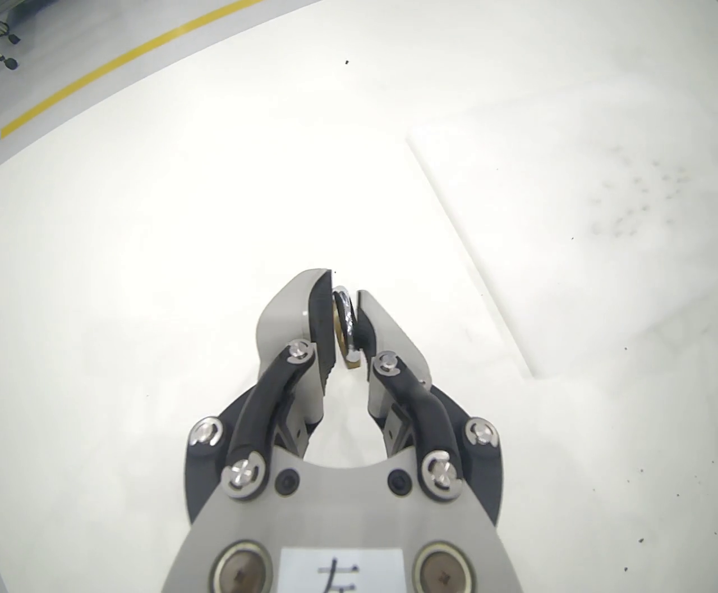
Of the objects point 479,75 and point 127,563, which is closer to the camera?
point 127,563

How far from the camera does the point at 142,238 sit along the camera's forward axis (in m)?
0.19

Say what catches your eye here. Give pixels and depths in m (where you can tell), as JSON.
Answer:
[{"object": "small brass padlock", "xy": [342, 333]}, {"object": "thin white sheet", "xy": [562, 235], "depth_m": 0.186}]

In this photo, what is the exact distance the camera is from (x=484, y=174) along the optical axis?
197 mm

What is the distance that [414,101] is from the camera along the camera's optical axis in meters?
0.21

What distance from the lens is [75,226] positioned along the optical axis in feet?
0.63

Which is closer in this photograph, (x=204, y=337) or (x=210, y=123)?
(x=204, y=337)

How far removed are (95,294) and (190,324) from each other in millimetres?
77

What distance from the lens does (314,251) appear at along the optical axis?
7.36 inches

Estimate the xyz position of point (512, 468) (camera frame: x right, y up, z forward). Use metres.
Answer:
(0.100, -0.104, 0.157)

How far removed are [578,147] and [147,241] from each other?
340 millimetres

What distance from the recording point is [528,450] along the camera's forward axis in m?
0.16

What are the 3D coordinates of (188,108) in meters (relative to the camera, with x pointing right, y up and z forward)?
(-0.136, 0.159, 0.216)

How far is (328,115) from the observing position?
212 mm

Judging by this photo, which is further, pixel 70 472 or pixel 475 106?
pixel 475 106

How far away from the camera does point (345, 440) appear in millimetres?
161

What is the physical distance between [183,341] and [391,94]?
0.25 metres

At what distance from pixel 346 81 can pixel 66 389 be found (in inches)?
12.33
